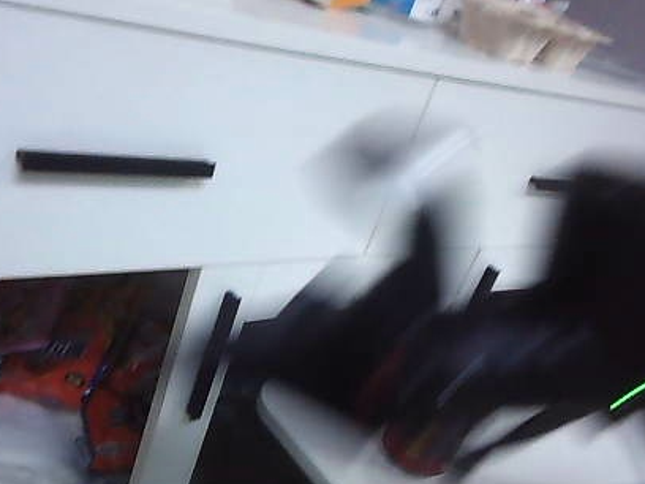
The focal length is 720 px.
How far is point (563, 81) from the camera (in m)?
0.77
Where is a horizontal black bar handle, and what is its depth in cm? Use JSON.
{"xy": [35, 160], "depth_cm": 47.2}
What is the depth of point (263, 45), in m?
0.53
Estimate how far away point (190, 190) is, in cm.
57.1
